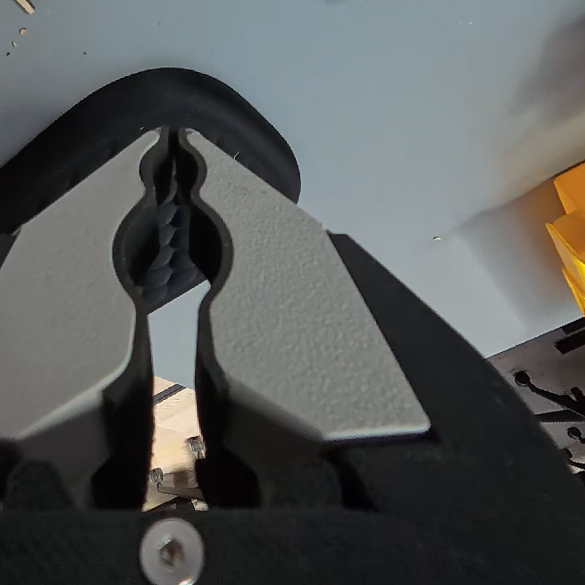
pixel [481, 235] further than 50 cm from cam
nope
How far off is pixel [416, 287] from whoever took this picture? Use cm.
40.9 cm
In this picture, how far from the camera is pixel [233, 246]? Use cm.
9.3 cm
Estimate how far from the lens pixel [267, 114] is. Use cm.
23.5 cm
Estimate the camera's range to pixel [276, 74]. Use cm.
21.9 cm
